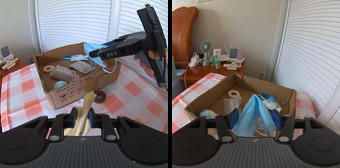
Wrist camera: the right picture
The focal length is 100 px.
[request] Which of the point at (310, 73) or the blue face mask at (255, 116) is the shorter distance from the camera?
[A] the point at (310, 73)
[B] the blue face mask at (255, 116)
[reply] [B]
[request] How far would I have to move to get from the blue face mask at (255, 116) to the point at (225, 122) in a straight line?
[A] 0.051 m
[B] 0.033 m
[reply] [A]
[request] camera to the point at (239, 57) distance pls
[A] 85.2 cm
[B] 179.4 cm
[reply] [A]
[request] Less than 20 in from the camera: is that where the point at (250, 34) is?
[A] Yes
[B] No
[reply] [B]
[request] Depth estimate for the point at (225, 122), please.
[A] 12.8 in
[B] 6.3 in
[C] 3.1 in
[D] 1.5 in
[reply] [C]
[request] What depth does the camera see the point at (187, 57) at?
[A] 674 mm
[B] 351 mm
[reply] [A]
